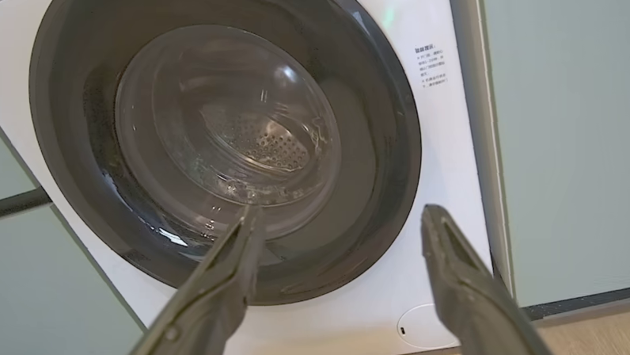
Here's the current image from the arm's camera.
Q1. need distance point x=392, y=203 to point x=525, y=147
Answer in cm. Use a full sentence.
A1. The direct distance between point x=392, y=203 and point x=525, y=147 works out to 19.6 centimeters.

Q2. How far back from the lens is the dark round door at x=222, y=114, in cm? Use a full sentence.
A2. The depth of the dark round door at x=222, y=114 is 53.3 centimeters.

Q3. How far does the camera sit from point x=71, y=189, in cm? Use a full sentence.
A3. Point x=71, y=189 is at a depth of 55.4 centimeters.

